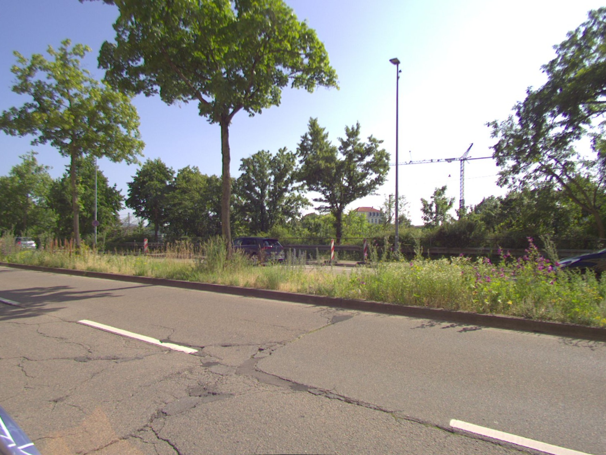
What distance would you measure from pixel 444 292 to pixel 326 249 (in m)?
17.6

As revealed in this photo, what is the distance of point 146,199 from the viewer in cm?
3298

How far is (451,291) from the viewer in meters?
6.42

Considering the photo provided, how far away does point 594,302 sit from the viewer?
5106 mm

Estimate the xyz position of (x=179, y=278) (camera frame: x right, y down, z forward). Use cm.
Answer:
(-352, 142, 1071)

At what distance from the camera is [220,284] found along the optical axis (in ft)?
31.8

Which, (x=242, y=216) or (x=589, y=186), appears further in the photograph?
(x=242, y=216)

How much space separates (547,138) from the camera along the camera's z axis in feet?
56.7

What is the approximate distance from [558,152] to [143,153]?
18.4m

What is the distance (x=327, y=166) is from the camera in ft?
69.6

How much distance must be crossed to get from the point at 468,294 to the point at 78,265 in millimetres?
14041

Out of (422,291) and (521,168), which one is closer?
(422,291)

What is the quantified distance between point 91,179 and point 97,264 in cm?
3453

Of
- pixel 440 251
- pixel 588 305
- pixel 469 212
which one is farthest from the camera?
pixel 469 212

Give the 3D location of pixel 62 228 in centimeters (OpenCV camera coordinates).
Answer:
(-2894, 7, 4471)

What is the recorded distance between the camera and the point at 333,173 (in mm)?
20406

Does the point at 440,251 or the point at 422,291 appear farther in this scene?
the point at 440,251

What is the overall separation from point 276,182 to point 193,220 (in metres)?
9.71

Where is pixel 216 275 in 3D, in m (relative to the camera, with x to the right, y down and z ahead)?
(-2.47, 1.33, 10.66)

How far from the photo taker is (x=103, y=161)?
1779cm

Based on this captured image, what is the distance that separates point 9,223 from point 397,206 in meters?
60.5

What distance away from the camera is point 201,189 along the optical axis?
1388 inches

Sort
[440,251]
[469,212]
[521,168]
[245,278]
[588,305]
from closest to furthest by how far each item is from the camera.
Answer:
[588,305] → [245,278] → [521,168] → [440,251] → [469,212]
